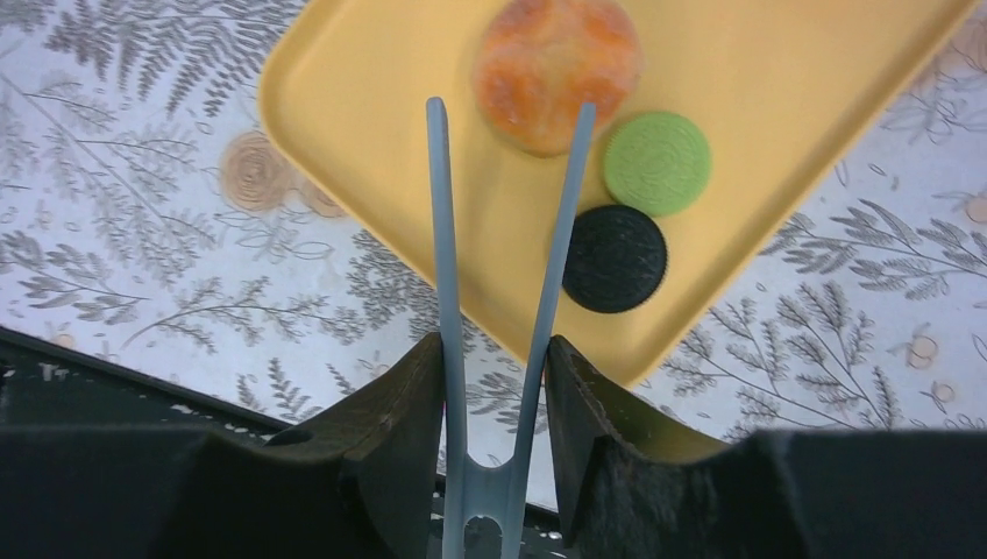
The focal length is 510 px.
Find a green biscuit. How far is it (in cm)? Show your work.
Position in the image: (655, 160)
Edges: (610, 142), (706, 183)
Apparent size = √((706 − 610)² + (183 − 142)²) = 104 px
True size ≈ 4.3 cm
Depth = focal length × true size ÷ apparent size = 510 × 4.3 ÷ 104 = 21.1 cm
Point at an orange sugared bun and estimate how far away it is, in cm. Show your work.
Position in the image: (560, 61)
Edges: (473, 78), (638, 78)
Apparent size = 638 − 473 = 165 px
True size ≈ 6.4 cm
Depth = focal length × true size ÷ apparent size = 510 × 6.4 ÷ 165 = 19.8 cm
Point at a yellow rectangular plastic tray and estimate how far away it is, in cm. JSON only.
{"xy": [782, 72], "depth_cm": 21.0}
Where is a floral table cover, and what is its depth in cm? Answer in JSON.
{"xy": [190, 268], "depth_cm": 25.1}
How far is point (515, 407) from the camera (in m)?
0.230
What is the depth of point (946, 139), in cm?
20.5
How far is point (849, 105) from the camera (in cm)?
20.6
